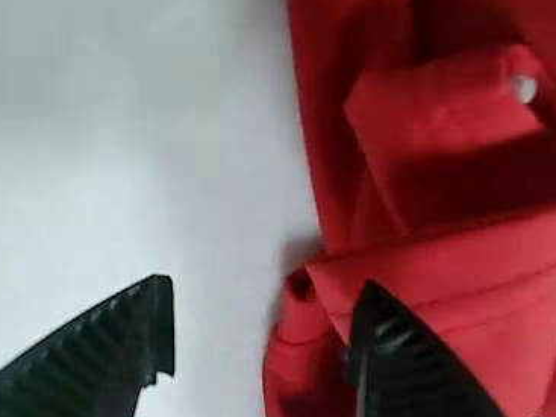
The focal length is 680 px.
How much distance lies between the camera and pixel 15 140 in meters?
0.155

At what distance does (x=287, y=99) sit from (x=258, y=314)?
57mm

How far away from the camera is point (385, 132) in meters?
0.159

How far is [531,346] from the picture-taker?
6.14 inches

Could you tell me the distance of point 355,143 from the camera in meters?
0.177

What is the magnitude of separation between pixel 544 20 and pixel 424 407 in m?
0.105

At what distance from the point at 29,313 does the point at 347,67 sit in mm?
100

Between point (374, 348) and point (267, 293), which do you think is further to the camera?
point (267, 293)

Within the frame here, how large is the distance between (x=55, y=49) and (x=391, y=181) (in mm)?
84

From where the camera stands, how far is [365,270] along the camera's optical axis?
13.9 cm

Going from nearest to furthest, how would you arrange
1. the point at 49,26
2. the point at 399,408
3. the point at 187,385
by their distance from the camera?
the point at 399,408 → the point at 49,26 → the point at 187,385

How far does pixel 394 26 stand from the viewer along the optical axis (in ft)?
0.560

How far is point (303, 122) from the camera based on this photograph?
0.571ft

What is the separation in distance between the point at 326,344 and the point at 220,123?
67mm

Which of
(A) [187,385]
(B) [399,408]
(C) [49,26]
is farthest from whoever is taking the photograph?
(A) [187,385]

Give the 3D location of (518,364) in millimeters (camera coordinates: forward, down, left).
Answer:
(156, 34, -52)

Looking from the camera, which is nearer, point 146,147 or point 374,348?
point 374,348

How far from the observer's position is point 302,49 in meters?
0.168

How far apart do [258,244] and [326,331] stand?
3.1cm

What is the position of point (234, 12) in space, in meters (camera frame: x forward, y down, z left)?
(0.163, -0.047, 0.011)

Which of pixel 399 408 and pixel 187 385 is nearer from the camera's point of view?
pixel 399 408

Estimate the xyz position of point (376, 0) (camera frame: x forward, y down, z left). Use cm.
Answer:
(16.9, -5.1, -2.4)

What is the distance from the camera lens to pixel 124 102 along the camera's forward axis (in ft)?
0.526
